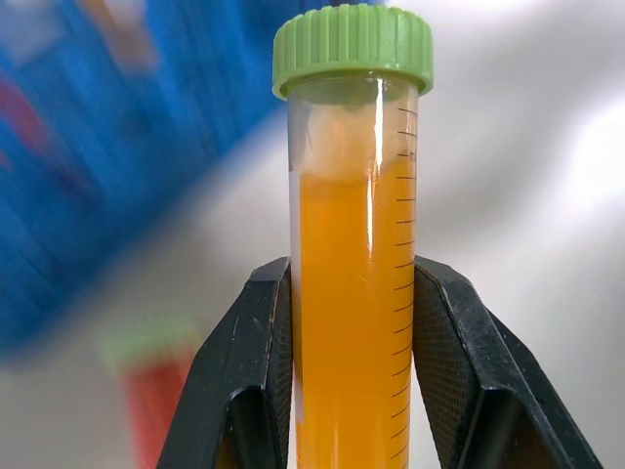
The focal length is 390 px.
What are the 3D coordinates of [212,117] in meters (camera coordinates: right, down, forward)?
(-0.041, -0.047, 0.155)

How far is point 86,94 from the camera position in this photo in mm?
155

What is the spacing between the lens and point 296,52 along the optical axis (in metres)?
0.07

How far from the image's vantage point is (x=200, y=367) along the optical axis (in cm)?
6.1

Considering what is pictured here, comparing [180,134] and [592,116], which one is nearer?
[180,134]

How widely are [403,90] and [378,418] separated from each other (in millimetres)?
67

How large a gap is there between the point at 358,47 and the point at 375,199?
28 millimetres

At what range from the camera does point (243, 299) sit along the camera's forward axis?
7.4cm

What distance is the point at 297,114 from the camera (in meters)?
0.08

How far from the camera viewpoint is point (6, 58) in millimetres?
159

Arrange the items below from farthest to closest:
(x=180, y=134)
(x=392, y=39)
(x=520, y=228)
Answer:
(x=520, y=228), (x=180, y=134), (x=392, y=39)

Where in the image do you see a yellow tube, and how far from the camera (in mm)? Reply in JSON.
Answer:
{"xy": [354, 292], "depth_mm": 76}

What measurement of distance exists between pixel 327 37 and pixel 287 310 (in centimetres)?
5.3

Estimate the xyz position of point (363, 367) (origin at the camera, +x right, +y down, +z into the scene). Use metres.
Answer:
(0.010, 0.027, 0.078)

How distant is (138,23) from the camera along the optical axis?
165mm

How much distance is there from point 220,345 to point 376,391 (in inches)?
1.37

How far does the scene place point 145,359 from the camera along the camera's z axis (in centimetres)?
16.4

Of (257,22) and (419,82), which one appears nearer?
(419,82)
